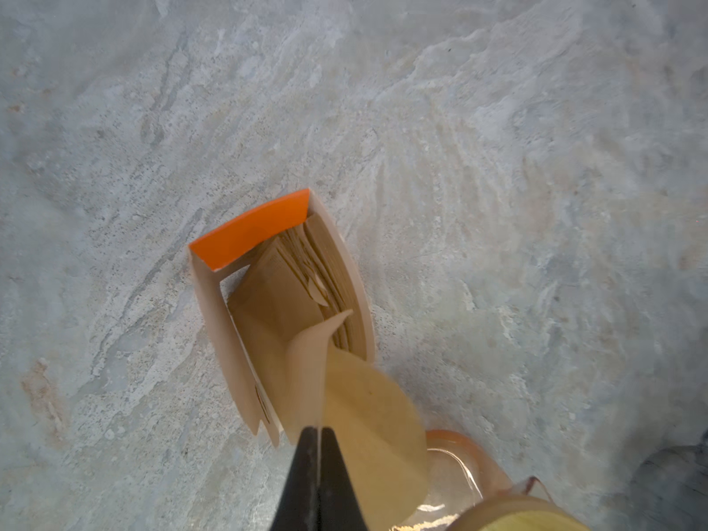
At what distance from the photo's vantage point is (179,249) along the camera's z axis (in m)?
0.21

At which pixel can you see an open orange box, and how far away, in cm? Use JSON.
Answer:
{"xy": [253, 230], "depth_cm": 11.8}

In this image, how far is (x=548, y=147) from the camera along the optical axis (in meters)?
0.30

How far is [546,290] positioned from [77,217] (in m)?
0.38

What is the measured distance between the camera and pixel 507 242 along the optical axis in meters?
0.28

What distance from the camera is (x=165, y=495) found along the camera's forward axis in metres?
0.19

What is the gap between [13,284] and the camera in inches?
7.28

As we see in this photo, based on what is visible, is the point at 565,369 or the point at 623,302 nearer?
the point at 565,369

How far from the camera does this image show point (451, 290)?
25.6 cm

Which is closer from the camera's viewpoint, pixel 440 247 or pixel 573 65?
pixel 440 247

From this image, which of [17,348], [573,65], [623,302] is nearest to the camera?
[17,348]

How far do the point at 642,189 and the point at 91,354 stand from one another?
487mm

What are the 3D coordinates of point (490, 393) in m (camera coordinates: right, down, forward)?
(0.108, 0.096, 0.250)

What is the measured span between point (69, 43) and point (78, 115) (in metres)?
0.06

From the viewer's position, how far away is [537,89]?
307 millimetres

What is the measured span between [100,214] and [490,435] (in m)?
0.34

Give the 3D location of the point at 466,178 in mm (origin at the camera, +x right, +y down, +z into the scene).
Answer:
(97, -70, 276)

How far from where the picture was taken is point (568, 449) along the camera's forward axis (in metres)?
0.26
